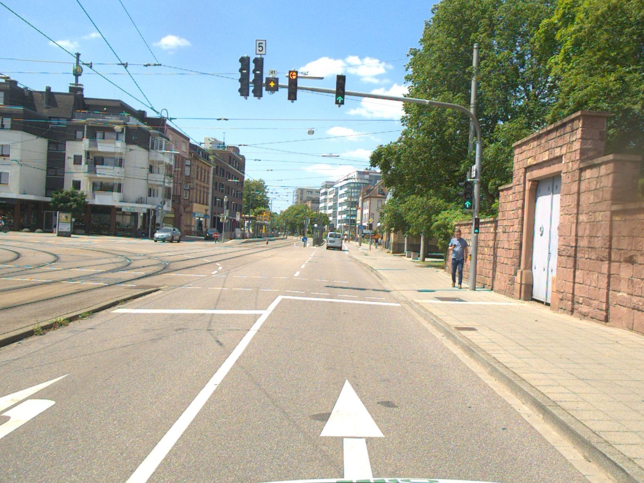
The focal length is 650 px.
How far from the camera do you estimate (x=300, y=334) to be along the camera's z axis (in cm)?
956

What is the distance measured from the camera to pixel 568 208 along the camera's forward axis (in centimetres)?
1316

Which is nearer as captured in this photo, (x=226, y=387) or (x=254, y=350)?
(x=226, y=387)

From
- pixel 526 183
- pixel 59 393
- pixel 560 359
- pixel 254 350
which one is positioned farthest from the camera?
pixel 526 183

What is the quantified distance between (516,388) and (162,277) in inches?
571

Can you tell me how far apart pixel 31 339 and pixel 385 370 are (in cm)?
488

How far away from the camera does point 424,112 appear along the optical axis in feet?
92.2

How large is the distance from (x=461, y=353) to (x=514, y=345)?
71 centimetres

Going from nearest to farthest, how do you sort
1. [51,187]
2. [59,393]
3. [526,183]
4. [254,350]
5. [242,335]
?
[59,393] < [254,350] < [242,335] < [526,183] < [51,187]

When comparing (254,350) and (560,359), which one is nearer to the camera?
(560,359)

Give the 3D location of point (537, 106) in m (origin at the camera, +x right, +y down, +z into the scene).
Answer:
(9.57, -5.73, 28.36)

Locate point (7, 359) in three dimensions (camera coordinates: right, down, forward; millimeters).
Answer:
(-3567, 1277, 7574)

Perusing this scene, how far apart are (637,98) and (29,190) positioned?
68037mm

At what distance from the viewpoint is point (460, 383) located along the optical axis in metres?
6.70

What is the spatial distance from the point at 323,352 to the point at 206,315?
359 centimetres

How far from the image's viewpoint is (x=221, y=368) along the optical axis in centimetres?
726

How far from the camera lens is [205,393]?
6.17 m

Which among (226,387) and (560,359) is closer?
(226,387)

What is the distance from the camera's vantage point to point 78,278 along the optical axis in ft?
58.6

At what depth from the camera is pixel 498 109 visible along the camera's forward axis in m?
28.0

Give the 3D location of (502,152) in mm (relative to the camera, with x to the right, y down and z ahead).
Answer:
(7392, -3451, 26221)

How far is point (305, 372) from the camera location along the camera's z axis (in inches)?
281

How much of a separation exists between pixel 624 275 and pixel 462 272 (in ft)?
31.6
